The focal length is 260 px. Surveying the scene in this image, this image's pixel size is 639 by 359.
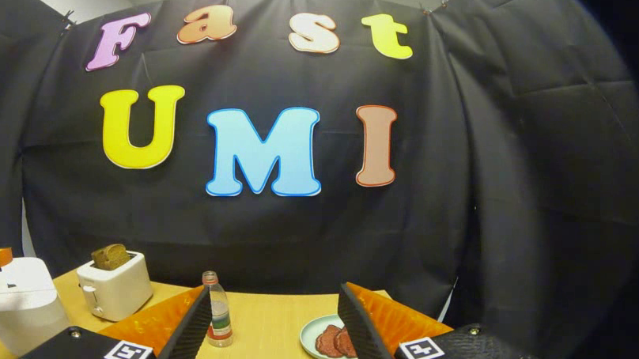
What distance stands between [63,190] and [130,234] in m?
0.375

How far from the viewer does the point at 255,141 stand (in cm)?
79.0

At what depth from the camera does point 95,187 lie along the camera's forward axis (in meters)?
0.655

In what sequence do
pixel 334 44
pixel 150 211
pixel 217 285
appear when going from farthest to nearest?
1. pixel 334 44
2. pixel 150 211
3. pixel 217 285

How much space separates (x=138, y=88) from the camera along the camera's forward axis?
0.691 metres

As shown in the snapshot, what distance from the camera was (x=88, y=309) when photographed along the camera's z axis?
397 mm

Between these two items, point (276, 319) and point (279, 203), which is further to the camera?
point (279, 203)

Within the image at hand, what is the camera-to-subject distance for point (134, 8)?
646 mm

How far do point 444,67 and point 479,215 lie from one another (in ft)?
2.125

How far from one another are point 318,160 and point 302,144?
0.261ft

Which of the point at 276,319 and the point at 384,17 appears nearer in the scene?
the point at 276,319

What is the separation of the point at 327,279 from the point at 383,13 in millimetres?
1264

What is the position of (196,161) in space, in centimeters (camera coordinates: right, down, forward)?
(-39.2, -6.6, 75.1)

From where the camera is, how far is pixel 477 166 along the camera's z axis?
737 mm

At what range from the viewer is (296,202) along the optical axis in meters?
0.820

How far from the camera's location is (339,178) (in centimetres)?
84.7

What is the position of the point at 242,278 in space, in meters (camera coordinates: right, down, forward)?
(-0.252, 0.390, 0.788)

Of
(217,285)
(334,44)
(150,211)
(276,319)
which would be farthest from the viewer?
(334,44)

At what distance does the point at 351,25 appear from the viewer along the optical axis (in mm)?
853

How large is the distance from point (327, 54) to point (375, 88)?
0.222 meters

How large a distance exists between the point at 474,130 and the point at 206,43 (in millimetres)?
1012

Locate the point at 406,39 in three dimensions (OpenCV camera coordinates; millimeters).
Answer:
(410, -677, 912)

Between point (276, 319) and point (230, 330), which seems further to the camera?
point (276, 319)
